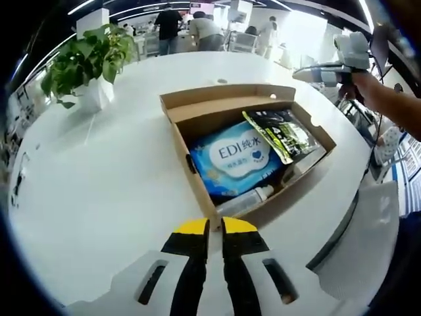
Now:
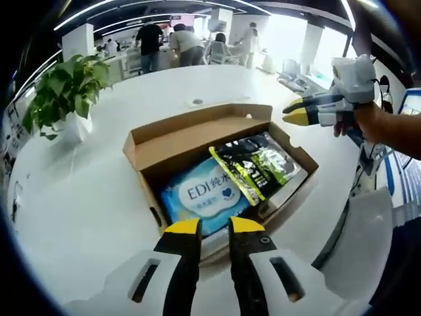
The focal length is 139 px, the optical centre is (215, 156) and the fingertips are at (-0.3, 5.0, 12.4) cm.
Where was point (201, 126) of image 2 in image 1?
[229, 99]
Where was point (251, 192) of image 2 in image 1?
[282, 153]
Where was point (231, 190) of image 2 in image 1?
[261, 153]
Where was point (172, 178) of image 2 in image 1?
[201, 138]
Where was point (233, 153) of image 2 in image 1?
[263, 120]
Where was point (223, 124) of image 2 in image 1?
[250, 99]
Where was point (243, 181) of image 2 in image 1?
[274, 143]
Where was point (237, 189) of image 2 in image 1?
[266, 153]
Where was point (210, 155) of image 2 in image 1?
[243, 119]
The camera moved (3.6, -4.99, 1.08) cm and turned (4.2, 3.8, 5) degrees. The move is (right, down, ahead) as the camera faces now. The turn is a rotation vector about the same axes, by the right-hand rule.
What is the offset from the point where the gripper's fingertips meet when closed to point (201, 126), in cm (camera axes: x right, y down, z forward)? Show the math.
Same point in image 1: (229, 99)
Lens distortion: too large to triangulate
Depth by eye ≈ 33.9 cm
Right of the camera ≈ -3.5 cm
Down from the camera ≈ -7.5 cm
Offset = (right, down, depth) - fingertips = (-3.5, -7.5, 33.9) - (-0.3, 5.0, 12.4) = (-3.2, -12.5, 21.5) cm
Between the fingers? no
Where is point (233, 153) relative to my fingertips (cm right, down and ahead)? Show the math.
Same point in image 1: (263, 120)
Lens distortion: too large to triangulate
Depth by eye ≈ 23.5 cm
Right of the camera = (x - centre x) * depth / focal length = (233 - 215) * 23.5 / 139 = 3.0 cm
Down from the camera = (y - centre y) * depth / focal length = (153 - 156) * 23.5 / 139 = -0.5 cm
Offset = (right, down, depth) - fingertips = (3.0, -0.5, 23.5) - (-0.3, 5.0, 12.4) = (3.3, -5.5, 11.1) cm
Between the fingers? no
